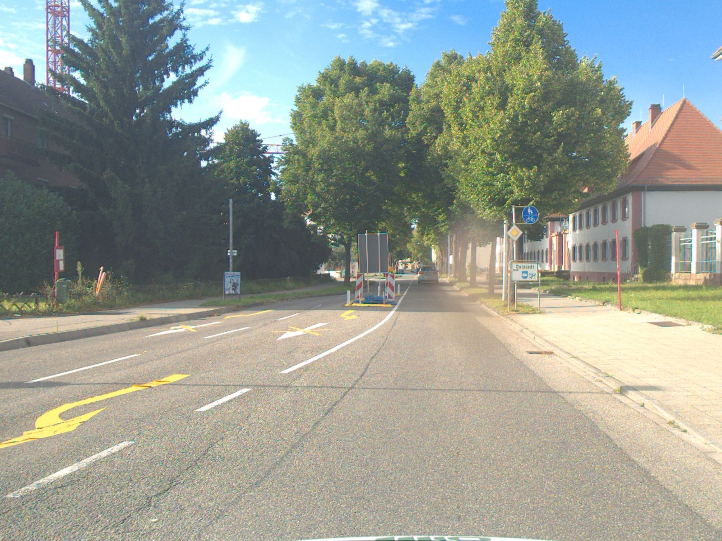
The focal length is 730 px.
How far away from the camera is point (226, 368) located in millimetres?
11240

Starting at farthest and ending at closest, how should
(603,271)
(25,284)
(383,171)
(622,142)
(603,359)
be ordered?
1. (603,271)
2. (383,171)
3. (25,284)
4. (622,142)
5. (603,359)

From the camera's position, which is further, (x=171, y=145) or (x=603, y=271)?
(x=603, y=271)

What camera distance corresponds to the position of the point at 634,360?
39.9ft

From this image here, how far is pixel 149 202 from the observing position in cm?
3452

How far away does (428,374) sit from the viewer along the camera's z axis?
11186 millimetres

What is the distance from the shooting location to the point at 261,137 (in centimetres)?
6100

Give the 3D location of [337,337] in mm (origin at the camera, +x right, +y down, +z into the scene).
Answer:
(-518, 1446, 16438)

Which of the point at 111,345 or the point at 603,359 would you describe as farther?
the point at 111,345

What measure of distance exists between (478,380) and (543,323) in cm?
1013

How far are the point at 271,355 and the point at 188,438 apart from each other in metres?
6.27

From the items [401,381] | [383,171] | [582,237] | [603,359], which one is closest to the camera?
[401,381]

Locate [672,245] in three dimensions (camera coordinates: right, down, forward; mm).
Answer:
(19614, -1534, 45061)

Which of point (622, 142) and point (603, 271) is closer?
point (622, 142)

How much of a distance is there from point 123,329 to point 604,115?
16876mm

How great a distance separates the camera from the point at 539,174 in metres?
25.2

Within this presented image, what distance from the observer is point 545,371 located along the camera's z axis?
37.4 ft

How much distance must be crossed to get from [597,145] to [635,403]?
17.6 m

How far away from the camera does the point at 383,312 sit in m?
25.7

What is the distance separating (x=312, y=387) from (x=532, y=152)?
17685 millimetres

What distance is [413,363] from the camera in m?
12.4

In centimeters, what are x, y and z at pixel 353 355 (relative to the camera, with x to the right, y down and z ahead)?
(-14, 148, 1331)

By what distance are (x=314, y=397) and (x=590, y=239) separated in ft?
205
